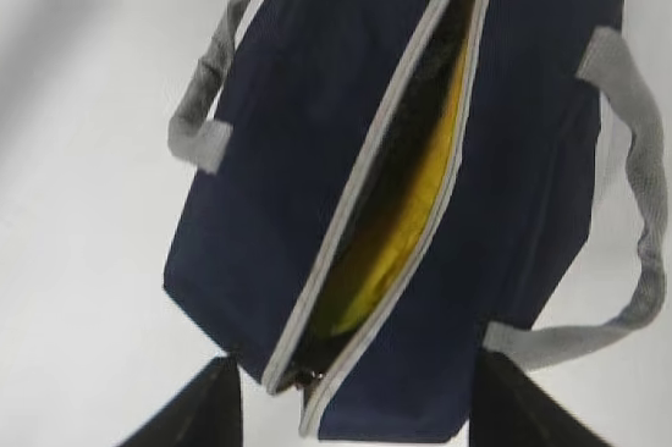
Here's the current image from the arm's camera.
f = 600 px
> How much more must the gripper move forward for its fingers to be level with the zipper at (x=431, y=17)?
The forward offset of the zipper at (x=431, y=17) from the gripper's fingertips along the approach axis is 0.146 meters.
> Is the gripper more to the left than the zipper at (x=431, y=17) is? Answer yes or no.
yes
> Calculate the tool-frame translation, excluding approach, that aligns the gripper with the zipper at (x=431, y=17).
The in-plane displacement from the gripper axis to the zipper at (x=431, y=17) amounts to 0.032 meters to the right and 0.066 meters up.
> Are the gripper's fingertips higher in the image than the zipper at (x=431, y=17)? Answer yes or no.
No.
